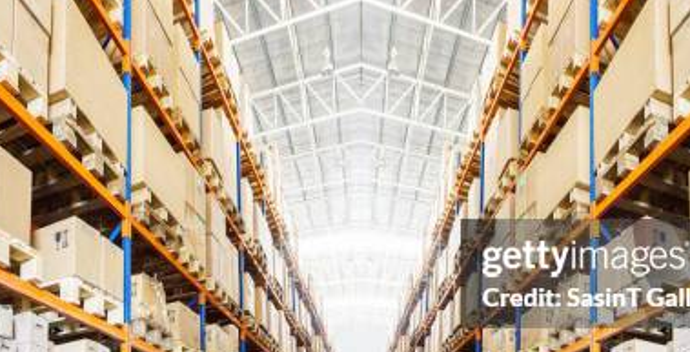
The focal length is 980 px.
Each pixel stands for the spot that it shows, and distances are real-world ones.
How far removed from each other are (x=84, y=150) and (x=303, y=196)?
27.0 m

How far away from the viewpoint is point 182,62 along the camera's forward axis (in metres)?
8.06

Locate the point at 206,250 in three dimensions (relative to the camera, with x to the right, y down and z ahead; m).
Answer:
(-1.22, 0.66, 8.66)

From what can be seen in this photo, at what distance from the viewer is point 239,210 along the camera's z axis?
1088 centimetres

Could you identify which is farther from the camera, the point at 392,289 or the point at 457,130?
the point at 392,289

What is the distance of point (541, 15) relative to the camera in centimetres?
806

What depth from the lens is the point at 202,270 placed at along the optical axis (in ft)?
27.2

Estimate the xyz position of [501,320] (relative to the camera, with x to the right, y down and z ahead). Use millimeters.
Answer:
(1577, 1449, 9832)

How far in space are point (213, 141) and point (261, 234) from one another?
346cm

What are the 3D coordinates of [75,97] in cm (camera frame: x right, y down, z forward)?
(-148, -43, 542)

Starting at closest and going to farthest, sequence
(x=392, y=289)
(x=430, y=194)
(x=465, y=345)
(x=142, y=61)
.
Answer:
(x=142, y=61) → (x=465, y=345) → (x=430, y=194) → (x=392, y=289)

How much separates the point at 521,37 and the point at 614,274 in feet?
9.75

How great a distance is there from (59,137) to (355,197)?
2859cm

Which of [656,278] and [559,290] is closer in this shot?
[656,278]

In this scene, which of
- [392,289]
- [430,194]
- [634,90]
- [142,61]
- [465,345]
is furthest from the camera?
[392,289]

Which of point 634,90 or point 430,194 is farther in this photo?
point 430,194

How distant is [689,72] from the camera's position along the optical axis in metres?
4.83

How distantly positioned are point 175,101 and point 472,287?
15.3 feet

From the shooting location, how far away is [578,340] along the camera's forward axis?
6.70m

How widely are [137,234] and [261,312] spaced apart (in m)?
5.63

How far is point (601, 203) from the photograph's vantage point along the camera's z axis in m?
6.17

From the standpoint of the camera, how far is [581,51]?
21.5 ft

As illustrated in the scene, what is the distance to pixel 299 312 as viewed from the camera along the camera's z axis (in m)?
18.9
